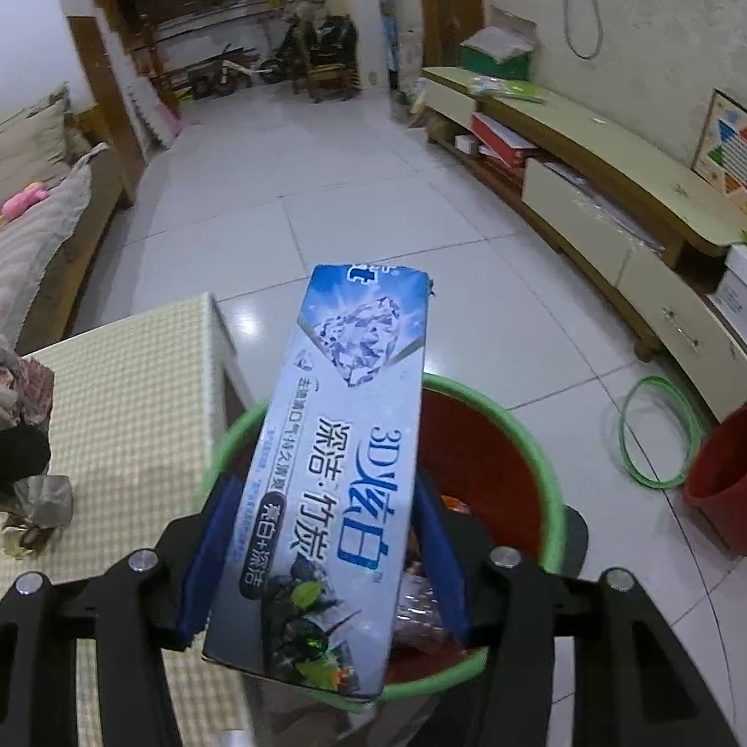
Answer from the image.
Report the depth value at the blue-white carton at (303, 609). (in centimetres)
9 cm
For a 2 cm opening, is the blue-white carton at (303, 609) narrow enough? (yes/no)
no
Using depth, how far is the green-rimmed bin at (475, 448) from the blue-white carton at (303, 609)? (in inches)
10 in
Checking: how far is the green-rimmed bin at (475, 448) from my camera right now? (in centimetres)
31 cm
